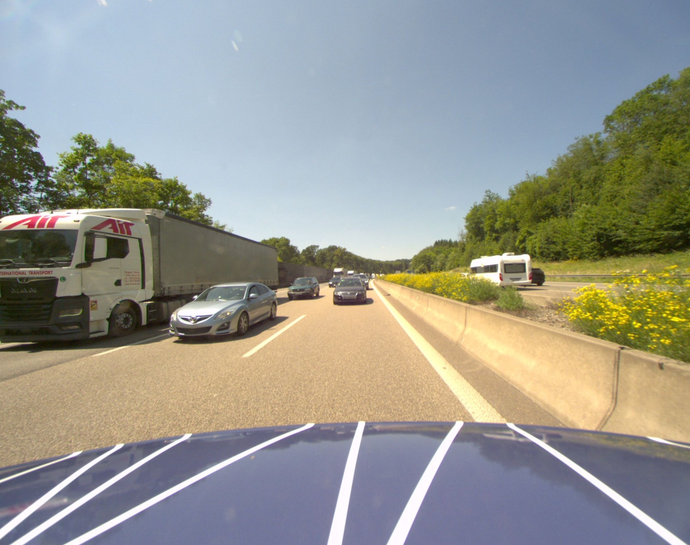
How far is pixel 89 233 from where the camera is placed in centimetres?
793

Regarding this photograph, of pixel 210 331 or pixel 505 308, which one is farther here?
pixel 210 331

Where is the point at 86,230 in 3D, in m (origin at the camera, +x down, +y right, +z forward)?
(-1.05, -6.59, 7.87)

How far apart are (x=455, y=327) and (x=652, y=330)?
3969 mm

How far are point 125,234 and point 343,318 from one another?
7.43m

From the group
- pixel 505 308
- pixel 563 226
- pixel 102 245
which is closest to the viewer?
pixel 505 308

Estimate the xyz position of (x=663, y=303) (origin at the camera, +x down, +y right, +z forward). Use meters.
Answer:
(0.33, 3.44, 2.91)

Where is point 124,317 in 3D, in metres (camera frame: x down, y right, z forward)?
(1.35, -6.46, 8.96)

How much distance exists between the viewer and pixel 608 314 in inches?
122

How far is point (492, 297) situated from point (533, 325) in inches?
106

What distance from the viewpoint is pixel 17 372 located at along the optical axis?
6108 millimetres

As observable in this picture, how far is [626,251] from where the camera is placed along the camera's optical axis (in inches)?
1180

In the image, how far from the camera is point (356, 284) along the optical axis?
17012 mm

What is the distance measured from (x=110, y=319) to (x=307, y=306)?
29.5 feet

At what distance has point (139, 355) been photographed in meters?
6.99

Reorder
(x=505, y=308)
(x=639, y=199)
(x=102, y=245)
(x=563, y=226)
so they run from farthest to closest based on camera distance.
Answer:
(x=563, y=226) → (x=639, y=199) → (x=102, y=245) → (x=505, y=308)

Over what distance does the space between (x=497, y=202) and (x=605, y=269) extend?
1581 inches

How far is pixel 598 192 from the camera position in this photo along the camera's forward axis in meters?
46.8

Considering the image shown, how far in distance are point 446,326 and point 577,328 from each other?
12.3 feet

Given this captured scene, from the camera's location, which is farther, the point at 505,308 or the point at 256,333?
the point at 256,333

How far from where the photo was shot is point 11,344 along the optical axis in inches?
297

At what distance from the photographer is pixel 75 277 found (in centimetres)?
755

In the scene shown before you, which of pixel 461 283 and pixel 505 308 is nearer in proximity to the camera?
pixel 505 308
